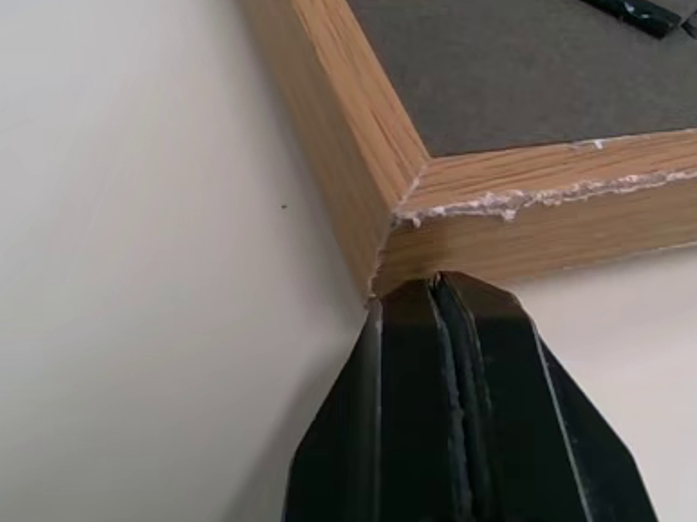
I'd like to know the distance between the spot at pixel (64, 183) and the spot at pixel (517, 282).
a) 4 cm
b) 8 cm
c) 1 cm
d) 2 cm

b

How far into the scene is the spot at pixel (598, 93), counting from the camera?
a) 47 cm
b) 94 cm
c) 12 cm
d) 23 cm

c

Is the spot at pixel (419, 430) less than 4 cm from the camera?
a) No
b) Yes

a

How far is the spot at pixel (468, 154) from where the picture was taken?
a) 7 cm
b) 14 cm
c) 10 cm

c

In this picture, how far from the camera is the spot at pixel (416, 210)?
a) 13 cm
b) 9 cm

b

what depth is the spot at pixel (163, 105) at
a) 14 cm
b) 26 cm

a

dist the spot at pixel (468, 154) to the spot at pixel (598, 93)?

3 cm

